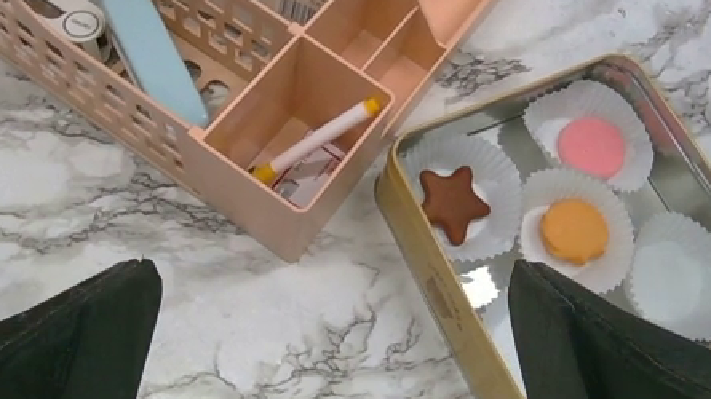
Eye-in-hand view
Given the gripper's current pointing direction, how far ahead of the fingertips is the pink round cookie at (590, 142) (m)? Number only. 0.218
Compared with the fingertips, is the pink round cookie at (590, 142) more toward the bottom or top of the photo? top
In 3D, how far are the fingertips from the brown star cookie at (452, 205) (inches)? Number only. 9.7
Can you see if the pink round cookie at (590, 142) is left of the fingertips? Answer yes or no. no
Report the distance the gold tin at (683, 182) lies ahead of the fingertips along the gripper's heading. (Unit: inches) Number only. 7.0
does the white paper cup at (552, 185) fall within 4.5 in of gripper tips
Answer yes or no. no
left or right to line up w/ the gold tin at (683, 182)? right
